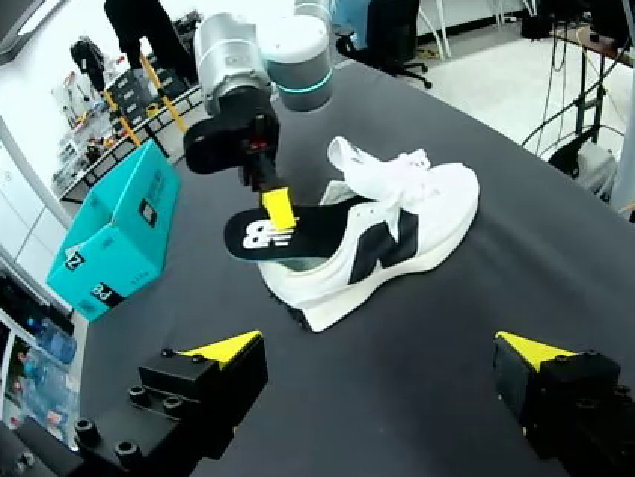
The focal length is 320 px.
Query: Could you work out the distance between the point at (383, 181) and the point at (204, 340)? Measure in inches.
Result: Approx. 13.4 in
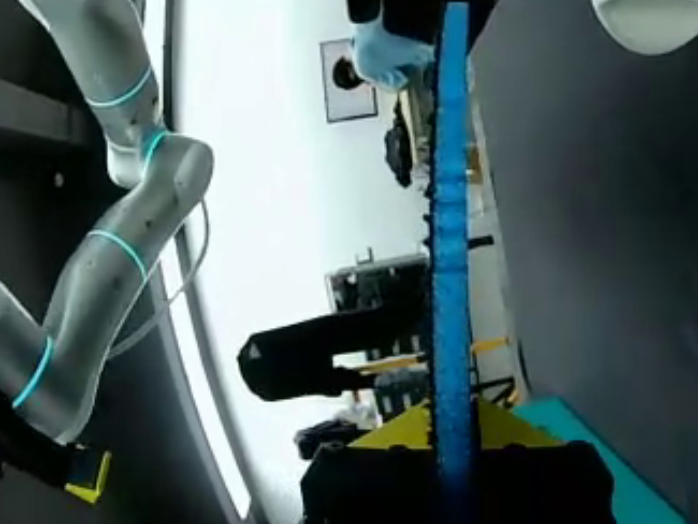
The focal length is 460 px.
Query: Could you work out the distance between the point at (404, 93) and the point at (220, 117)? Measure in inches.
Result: Approx. 57.9 in
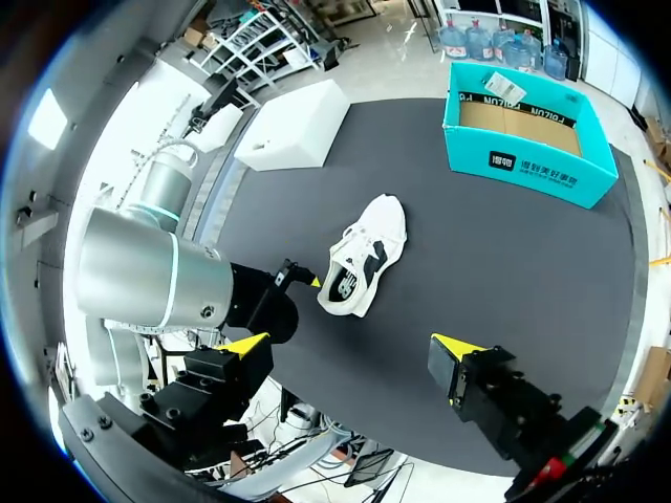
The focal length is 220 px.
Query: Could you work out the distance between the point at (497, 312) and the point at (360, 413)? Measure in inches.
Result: Approx. 15.1 in
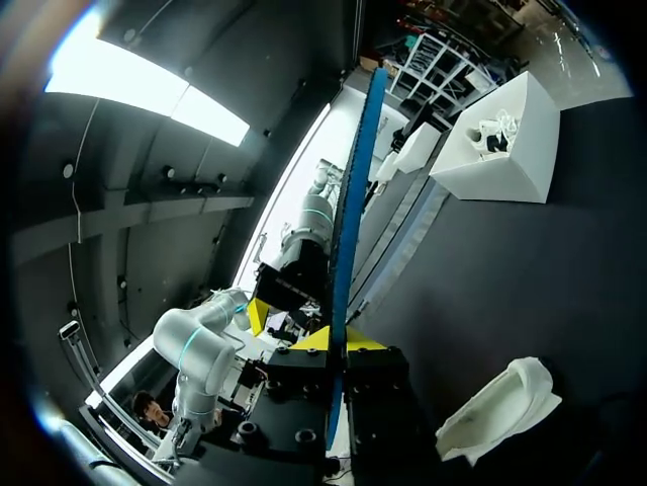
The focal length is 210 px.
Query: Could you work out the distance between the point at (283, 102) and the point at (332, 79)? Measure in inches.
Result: Approx. 52.8 in
